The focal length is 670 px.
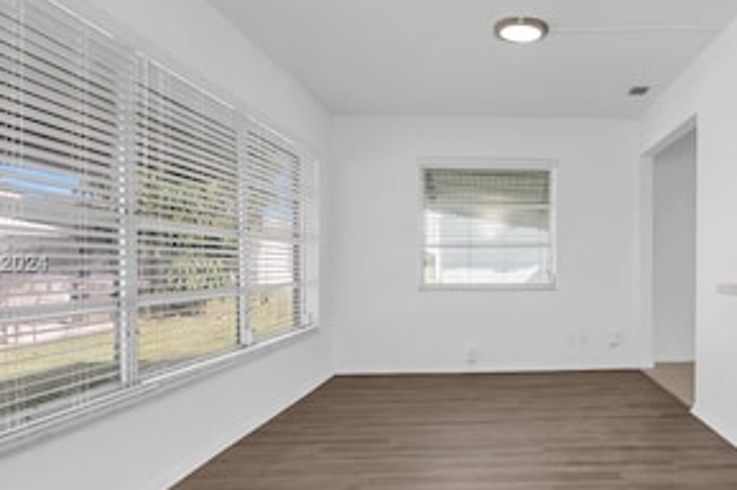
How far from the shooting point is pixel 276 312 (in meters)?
5.56

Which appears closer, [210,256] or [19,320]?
[19,320]

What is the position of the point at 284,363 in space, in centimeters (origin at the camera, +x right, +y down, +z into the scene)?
(-58, 93, 552)

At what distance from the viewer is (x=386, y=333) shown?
23.0 feet

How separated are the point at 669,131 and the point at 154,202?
392 cm

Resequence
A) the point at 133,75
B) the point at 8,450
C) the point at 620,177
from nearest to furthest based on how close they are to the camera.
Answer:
the point at 8,450 → the point at 133,75 → the point at 620,177

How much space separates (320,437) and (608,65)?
330cm

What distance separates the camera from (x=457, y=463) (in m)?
3.73

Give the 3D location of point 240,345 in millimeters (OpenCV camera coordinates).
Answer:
(-769, 674, 4791)

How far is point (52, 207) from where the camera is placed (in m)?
2.90

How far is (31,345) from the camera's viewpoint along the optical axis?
2774mm

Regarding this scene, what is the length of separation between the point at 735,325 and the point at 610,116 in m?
3.32

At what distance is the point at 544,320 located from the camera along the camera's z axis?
6.77 meters

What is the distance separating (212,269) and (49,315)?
1.53 metres

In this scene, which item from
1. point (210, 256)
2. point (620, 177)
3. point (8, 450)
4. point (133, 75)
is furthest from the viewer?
point (620, 177)

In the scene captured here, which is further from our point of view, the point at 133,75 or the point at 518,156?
the point at 518,156

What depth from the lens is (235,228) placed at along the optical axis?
470 centimetres

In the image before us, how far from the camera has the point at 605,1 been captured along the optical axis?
142 inches

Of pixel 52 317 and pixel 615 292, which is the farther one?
pixel 615 292

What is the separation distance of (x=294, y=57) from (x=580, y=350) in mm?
3917

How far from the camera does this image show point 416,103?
21.0 feet

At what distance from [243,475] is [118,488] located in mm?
721

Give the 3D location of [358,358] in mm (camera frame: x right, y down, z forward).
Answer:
(-30, 1161, 7059)
